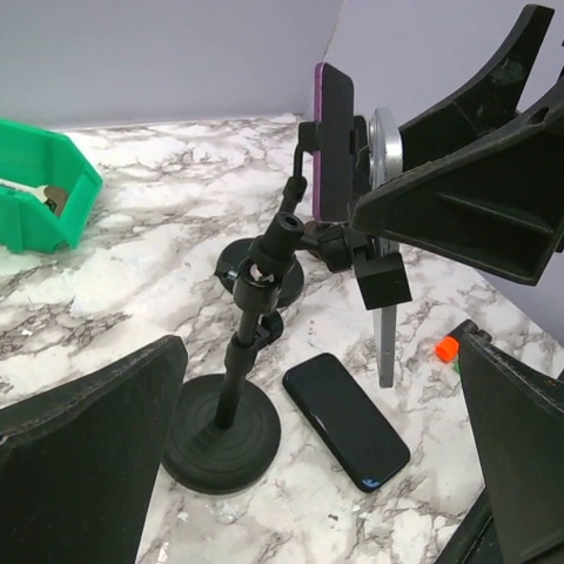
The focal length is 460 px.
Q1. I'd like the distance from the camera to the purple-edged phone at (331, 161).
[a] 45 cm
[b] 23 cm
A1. [a]

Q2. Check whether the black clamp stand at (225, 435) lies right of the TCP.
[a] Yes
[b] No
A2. [b]

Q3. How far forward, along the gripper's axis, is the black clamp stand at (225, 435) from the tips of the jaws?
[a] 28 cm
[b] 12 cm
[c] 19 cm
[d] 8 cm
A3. [d]

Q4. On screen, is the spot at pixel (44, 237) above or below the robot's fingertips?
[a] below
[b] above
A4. [b]

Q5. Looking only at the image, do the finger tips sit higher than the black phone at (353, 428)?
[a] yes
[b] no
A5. [a]

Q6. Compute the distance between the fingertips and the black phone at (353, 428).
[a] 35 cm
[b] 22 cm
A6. [a]

